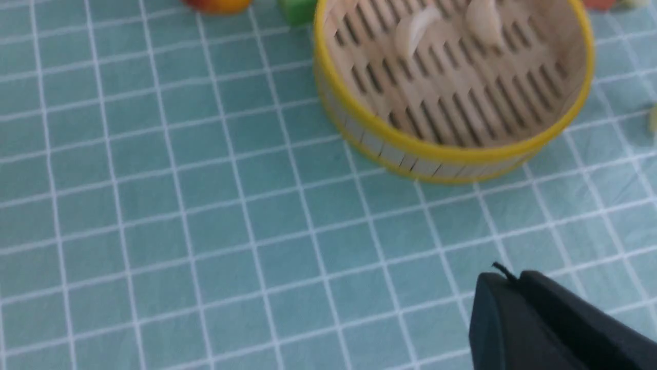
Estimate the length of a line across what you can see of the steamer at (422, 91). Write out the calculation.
Physical size ~ 21.6 cm
Edge pixels: (318, 91), (588, 91)
Size in the image = 588 - 318 = 270 px
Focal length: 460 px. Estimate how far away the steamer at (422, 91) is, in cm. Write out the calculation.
Depth = focal length * physical size / size in the image = 460 * 21.6 / 270 = 36.8 cm
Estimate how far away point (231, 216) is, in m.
0.38
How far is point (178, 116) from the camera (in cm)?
40.9
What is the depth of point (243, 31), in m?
0.44
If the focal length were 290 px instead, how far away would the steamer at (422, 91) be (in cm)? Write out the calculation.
Depth = focal length * physical size / size in the image = 290 * 21.6 / 270 = 23.2 cm
